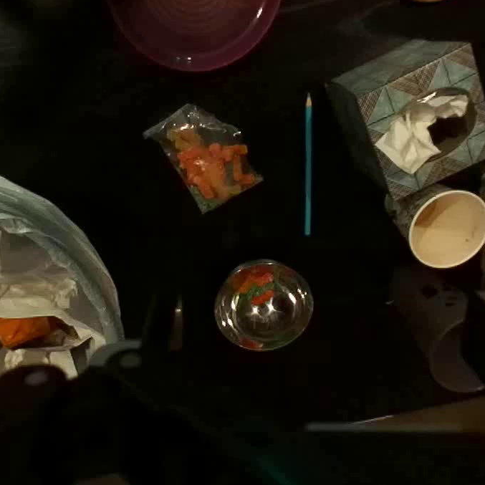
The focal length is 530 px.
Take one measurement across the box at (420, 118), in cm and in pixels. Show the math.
Actual size ≈ 14.5 cm
Endpoints: (389, 52), (447, 176)
Apparent size = √((447 - 389)² + (176 - 52)²) = 137 px
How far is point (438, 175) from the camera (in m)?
0.516
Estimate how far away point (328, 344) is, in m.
0.740
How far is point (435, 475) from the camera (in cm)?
8.5
